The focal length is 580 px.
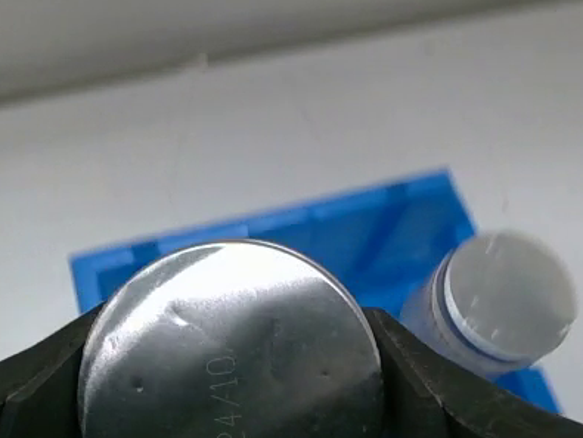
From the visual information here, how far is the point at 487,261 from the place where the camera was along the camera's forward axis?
252 mm

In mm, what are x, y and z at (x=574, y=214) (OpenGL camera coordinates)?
(218, 3, -456)

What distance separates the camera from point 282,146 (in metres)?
0.452

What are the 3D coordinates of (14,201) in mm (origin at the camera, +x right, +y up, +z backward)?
(-198, 13, -403)

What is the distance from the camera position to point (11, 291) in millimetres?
374

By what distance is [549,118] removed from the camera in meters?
0.496

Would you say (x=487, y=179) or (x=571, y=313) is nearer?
(x=571, y=313)

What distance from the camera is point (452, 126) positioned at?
0.480 m

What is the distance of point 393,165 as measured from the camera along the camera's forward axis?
1.495 ft

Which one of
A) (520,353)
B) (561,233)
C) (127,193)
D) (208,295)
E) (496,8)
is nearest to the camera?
(208,295)

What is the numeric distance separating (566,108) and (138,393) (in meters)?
0.493

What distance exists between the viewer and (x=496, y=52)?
0.523 meters

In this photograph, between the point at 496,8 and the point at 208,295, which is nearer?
the point at 208,295

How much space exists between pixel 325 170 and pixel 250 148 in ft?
0.197

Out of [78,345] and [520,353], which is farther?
[520,353]

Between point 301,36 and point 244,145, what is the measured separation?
125mm

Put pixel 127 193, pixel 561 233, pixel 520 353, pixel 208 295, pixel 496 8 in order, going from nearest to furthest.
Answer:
pixel 208 295 → pixel 520 353 → pixel 127 193 → pixel 561 233 → pixel 496 8

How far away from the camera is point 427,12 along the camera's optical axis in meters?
0.536

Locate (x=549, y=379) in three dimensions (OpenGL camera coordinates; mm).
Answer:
(174, -109, -393)

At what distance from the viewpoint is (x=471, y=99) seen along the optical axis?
495 mm

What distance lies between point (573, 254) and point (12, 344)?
0.401 metres

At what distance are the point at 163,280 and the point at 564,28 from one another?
55.0cm

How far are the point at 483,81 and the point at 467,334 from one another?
32.5 cm
